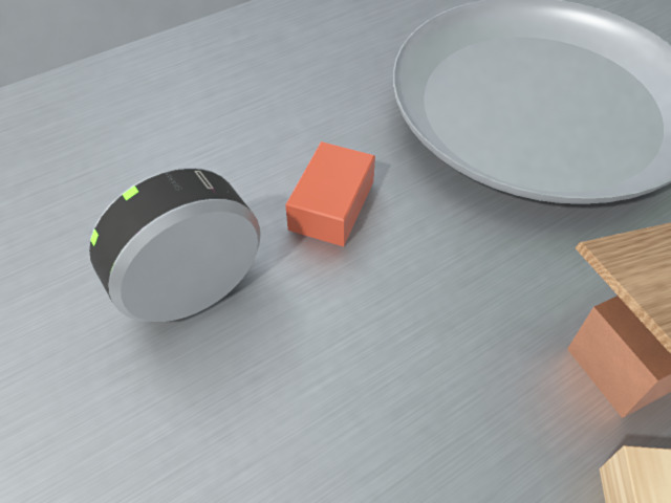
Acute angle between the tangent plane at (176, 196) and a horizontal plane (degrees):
7 deg
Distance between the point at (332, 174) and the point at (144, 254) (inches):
5.4 in
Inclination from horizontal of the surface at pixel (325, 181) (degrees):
0 deg
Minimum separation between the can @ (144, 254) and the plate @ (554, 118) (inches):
5.3 in
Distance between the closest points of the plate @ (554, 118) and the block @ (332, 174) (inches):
1.4 in
